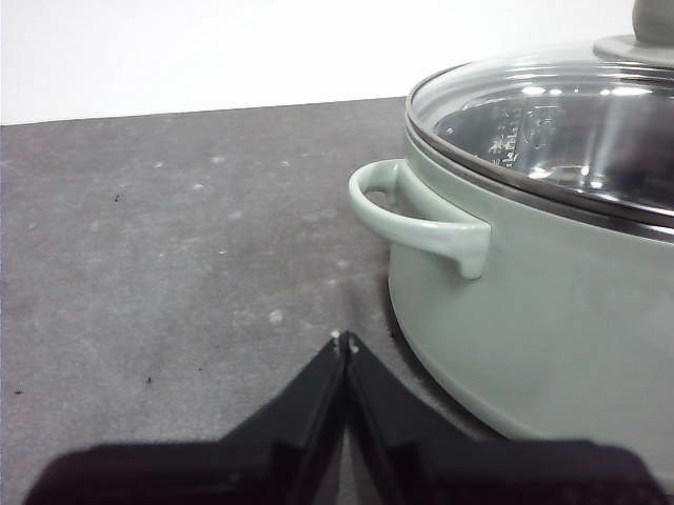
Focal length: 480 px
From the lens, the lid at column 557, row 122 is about 0.320m away.
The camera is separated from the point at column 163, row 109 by 0.694m.
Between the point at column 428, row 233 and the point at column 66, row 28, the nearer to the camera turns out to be the point at column 428, row 233.
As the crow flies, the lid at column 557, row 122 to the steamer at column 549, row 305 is 0.193m.
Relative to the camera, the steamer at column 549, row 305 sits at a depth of 0.174m.
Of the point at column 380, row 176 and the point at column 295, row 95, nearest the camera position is the point at column 380, row 176.
